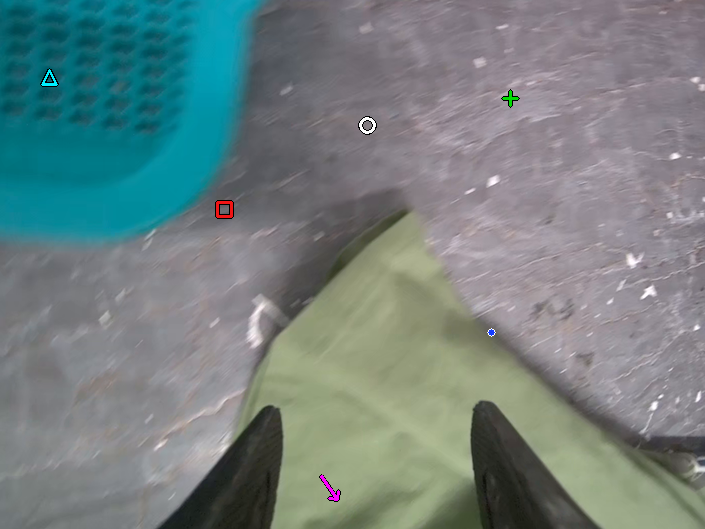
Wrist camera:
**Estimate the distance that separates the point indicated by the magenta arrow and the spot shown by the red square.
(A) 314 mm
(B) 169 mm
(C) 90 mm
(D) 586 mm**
(B)

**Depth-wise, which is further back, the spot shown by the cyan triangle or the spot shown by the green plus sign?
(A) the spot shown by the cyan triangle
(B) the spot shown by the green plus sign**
(B)

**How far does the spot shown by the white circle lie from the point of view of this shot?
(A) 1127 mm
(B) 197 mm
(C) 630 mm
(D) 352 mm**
(B)

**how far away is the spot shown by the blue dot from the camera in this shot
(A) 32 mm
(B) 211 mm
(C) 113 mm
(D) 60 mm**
(B)

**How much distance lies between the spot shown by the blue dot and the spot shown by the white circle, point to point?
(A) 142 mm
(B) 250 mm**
(A)

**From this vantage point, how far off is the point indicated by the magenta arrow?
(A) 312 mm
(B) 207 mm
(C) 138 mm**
(B)

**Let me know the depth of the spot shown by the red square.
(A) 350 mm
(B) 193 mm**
(B)

